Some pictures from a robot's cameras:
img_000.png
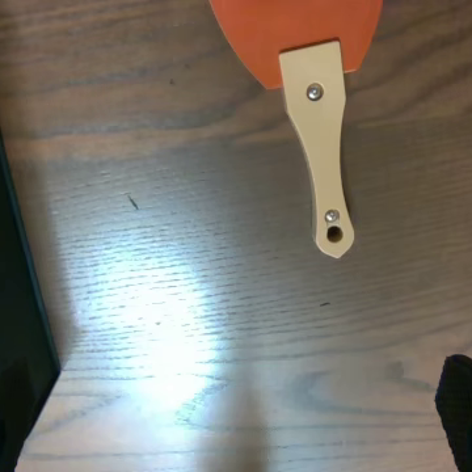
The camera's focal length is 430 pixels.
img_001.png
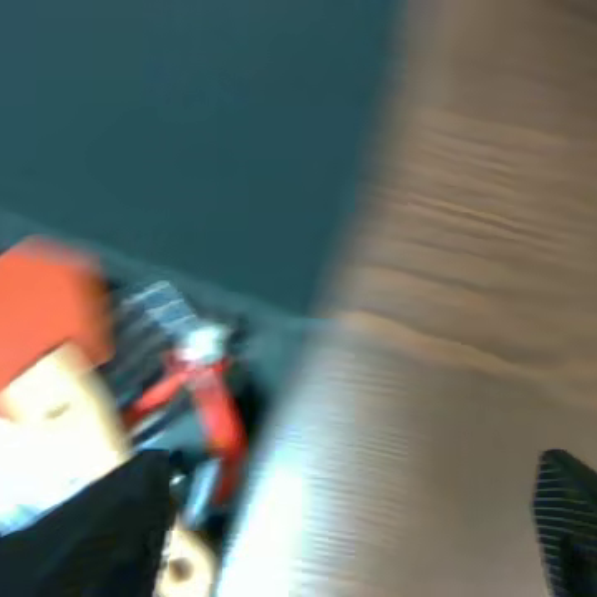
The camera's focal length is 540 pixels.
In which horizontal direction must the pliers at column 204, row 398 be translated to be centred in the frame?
Right
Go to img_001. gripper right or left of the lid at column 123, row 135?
Right
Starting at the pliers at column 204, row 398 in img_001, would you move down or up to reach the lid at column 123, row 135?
Up
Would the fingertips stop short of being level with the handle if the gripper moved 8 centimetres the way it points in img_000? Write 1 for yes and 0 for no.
1
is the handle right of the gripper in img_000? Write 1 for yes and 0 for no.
1
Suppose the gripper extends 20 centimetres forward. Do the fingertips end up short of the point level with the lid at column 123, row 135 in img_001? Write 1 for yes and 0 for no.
0
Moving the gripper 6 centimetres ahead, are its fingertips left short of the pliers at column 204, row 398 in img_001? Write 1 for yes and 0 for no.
1
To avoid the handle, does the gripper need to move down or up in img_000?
Down
